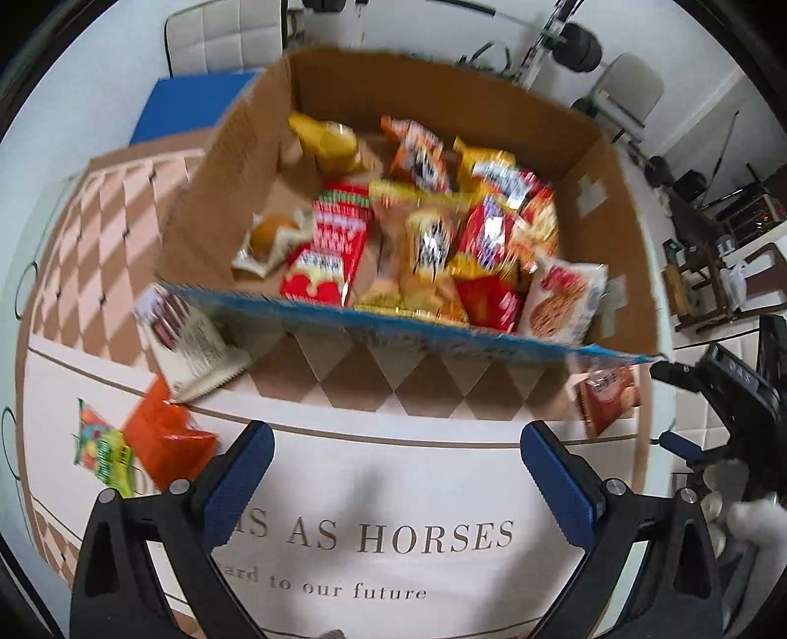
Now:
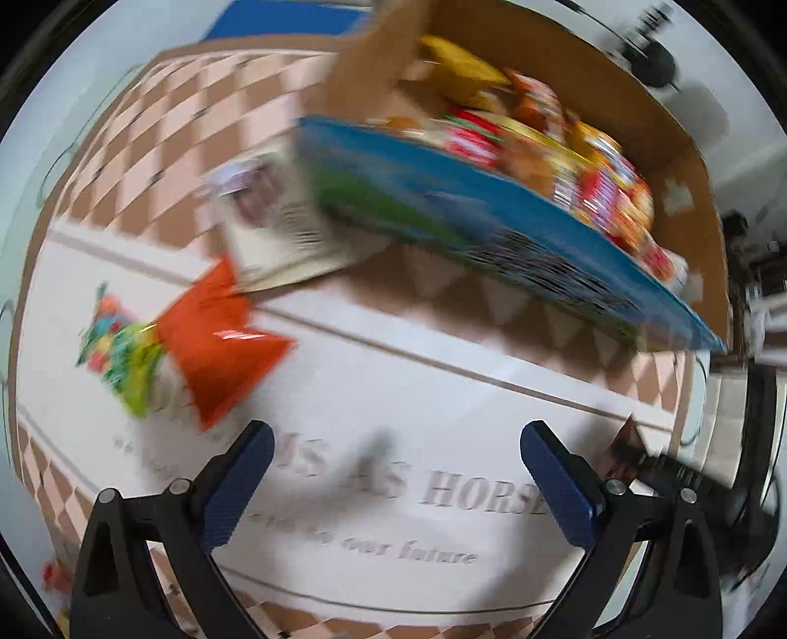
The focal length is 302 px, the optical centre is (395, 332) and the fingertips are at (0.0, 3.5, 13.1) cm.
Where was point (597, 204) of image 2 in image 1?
[480, 245]
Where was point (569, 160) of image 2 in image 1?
[443, 207]
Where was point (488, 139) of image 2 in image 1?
[360, 208]
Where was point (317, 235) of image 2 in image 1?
[215, 349]
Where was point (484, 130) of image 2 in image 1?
[356, 199]
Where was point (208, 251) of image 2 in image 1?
[149, 368]
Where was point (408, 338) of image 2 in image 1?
[312, 419]
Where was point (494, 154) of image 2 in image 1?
[368, 223]
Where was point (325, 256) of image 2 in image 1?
[226, 364]
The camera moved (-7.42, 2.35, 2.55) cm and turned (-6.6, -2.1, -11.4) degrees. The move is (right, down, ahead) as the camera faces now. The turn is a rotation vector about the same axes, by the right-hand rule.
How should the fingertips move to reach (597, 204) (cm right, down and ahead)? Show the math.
Same point in image 1: (480, 245)
Lens distortion: too large to triangulate
Estimated depth ≈ 19.5 cm
Right of the camera ≈ 17.0 cm
Down from the camera ≈ -10.8 cm
Offset = (right, down, depth) − fingertips = (17.0, -10.8, 19.5) − (0.0, 3.5, 13.1) = (17.0, -14.3, 6.4) cm
Between the fingers? no
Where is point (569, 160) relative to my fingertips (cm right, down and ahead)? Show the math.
Same point in image 1: (443, 207)
Lens distortion: too large to triangulate
Estimated depth ≈ 18.5 cm
Right of the camera ≈ 14.1 cm
Down from the camera ≈ -14.0 cm
Offset = (right, down, depth) − fingertips = (14.1, -14.0, 18.5) − (0.0, 3.5, 13.1) = (14.1, -17.5, 5.4) cm
Between the fingers? no
